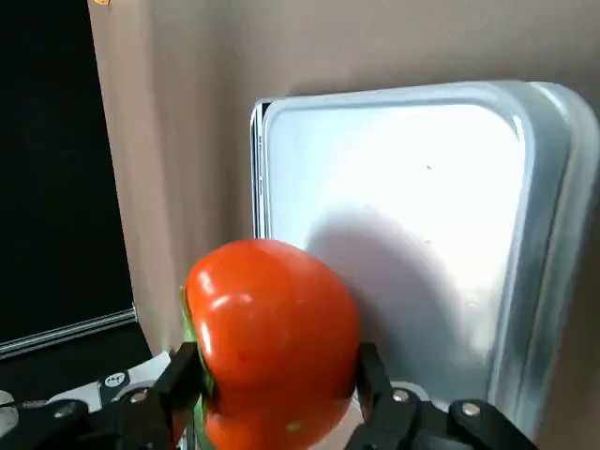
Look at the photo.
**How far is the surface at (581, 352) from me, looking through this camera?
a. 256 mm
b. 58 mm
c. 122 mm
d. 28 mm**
c. 122 mm

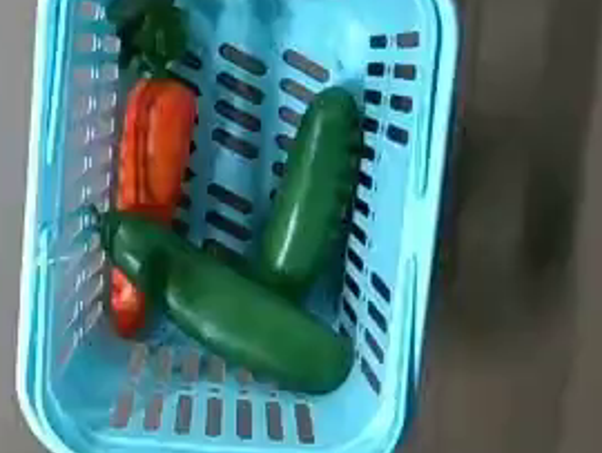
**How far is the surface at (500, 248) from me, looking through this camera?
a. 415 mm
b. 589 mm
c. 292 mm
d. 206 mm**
b. 589 mm

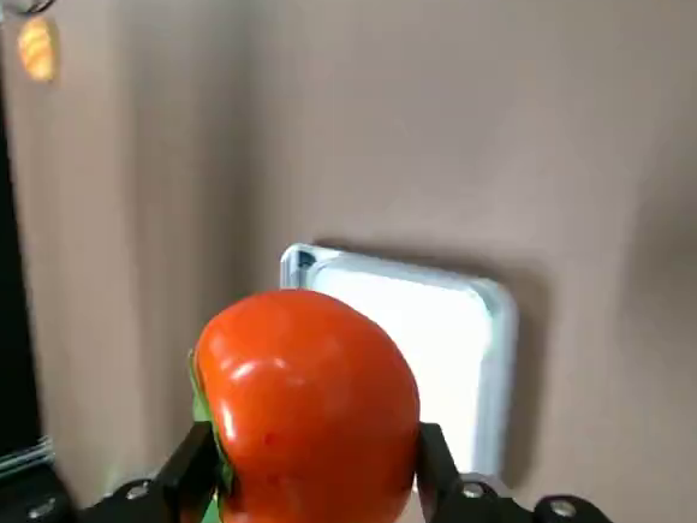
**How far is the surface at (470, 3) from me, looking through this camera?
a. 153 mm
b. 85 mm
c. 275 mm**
c. 275 mm

